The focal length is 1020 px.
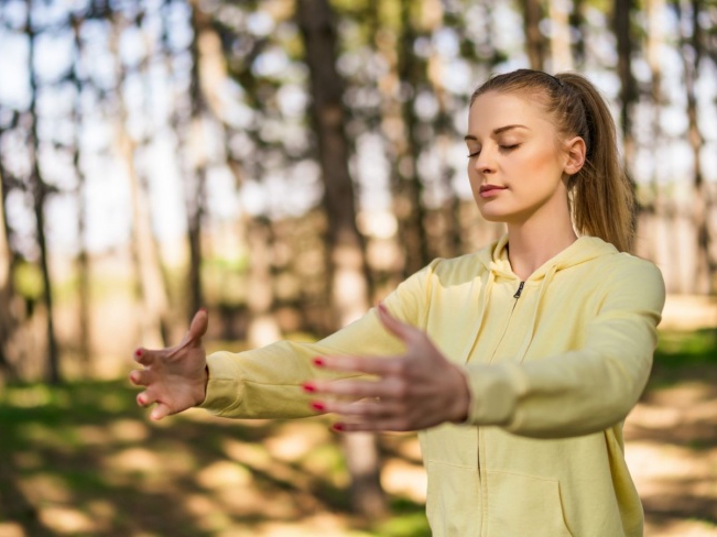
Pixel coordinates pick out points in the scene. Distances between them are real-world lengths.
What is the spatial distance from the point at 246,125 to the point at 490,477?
2914 centimetres

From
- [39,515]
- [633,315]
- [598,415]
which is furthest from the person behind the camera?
[39,515]

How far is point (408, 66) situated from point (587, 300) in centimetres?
2621

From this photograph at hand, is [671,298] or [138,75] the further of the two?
[671,298]

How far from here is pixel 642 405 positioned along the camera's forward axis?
15.2 m

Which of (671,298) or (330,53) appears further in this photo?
(671,298)

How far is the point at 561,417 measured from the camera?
1.78 metres

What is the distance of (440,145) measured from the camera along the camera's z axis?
27101mm

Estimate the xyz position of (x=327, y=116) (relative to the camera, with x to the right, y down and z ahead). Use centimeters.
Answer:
(-32, -160, 1070)

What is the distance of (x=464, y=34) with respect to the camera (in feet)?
92.9

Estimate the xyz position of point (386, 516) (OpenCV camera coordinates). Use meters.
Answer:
(0.29, 2.58, 10.64)

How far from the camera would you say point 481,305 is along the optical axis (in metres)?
2.67

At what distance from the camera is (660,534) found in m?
8.93

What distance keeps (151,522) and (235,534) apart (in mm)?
889

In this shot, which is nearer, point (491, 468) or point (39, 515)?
point (491, 468)

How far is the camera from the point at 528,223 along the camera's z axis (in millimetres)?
2676

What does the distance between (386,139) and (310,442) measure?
1813cm

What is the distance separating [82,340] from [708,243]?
1828 cm

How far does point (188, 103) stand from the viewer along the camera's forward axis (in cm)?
2683

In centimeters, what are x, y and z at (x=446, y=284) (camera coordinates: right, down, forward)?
(24, 4, 283)

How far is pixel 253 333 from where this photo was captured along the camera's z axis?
67.0 feet

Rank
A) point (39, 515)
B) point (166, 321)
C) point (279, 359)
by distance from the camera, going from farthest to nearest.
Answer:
point (166, 321) → point (39, 515) → point (279, 359)

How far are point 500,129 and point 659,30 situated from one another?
24.5 metres
